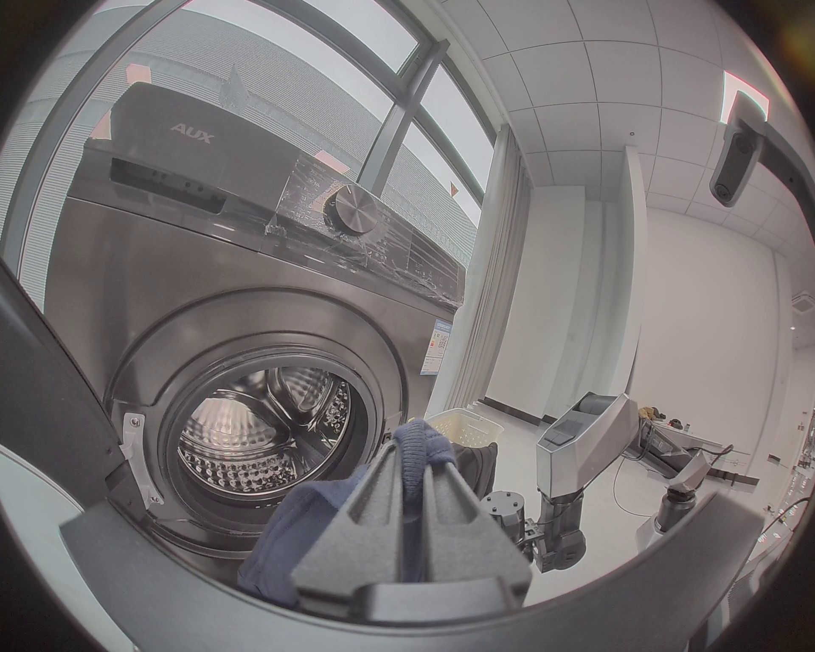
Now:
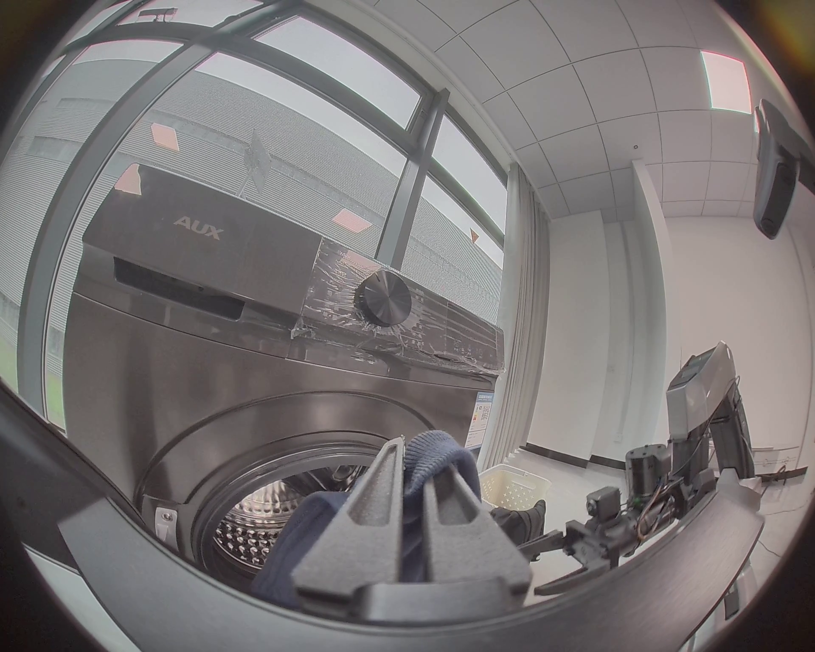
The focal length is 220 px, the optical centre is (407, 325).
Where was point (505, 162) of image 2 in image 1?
[496, 121]
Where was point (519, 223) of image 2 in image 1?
[501, 184]
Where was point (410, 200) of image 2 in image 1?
[391, 146]
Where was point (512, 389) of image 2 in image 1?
[475, 342]
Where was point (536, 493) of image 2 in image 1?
[490, 437]
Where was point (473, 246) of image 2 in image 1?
[450, 201]
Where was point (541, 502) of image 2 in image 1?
[494, 444]
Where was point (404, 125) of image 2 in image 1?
[395, 69]
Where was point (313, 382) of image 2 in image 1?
[282, 278]
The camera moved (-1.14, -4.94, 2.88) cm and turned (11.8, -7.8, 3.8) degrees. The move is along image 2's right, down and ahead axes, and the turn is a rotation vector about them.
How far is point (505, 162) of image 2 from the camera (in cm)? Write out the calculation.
Match in image 1: (496, 121)
Lens distortion: too large to triangulate
Estimated depth ≈ 190.2 cm
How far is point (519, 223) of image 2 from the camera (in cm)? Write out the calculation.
Match in image 1: (501, 184)
Lens distortion: too large to triangulate
Estimated depth ≈ 176.1 cm
